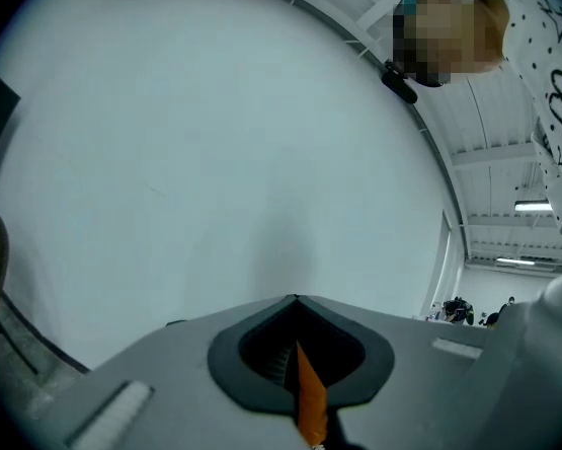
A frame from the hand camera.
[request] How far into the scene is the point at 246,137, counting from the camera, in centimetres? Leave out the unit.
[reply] 47.4
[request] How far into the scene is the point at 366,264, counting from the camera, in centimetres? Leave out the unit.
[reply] 69.6
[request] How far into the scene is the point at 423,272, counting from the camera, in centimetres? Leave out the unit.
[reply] 103.4
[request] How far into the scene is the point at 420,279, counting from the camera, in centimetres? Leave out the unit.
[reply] 101.3
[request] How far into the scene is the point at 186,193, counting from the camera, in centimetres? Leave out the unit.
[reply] 41.2
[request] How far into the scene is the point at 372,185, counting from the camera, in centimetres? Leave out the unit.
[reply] 70.6
